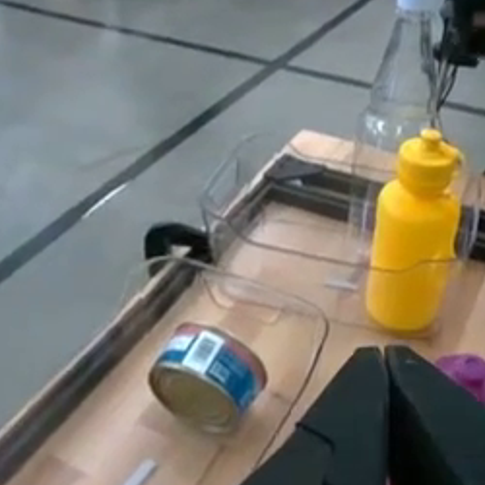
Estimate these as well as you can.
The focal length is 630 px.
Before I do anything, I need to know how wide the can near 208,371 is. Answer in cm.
7.7 cm
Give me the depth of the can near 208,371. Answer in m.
0.455 m
